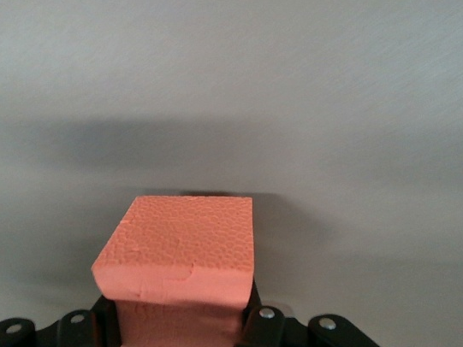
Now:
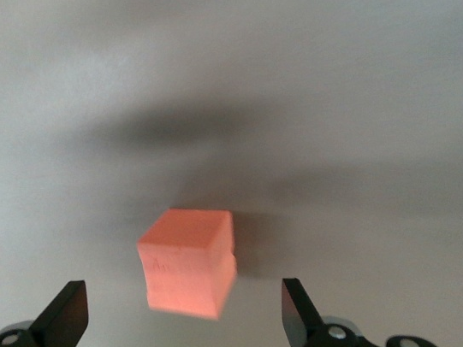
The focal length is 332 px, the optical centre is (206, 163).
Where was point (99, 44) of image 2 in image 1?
out of view
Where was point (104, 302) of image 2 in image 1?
out of view
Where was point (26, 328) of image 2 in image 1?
on the gripper
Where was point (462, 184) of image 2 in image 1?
[309, 280]
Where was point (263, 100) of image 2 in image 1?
[124, 130]
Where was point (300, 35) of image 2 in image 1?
[177, 69]
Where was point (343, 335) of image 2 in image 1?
on the gripper
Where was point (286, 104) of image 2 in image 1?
[147, 142]
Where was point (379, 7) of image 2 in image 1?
[263, 63]
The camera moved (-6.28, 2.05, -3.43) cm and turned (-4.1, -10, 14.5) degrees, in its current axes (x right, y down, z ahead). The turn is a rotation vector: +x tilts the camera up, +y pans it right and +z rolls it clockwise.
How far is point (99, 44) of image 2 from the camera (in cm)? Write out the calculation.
Same point in image 1: out of view, so can't triangulate
Estimated depth ~ 27.5 cm
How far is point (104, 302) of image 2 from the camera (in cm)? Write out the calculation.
Same point in image 1: out of view, so can't triangulate
Estimated depth ~ 36.3 cm
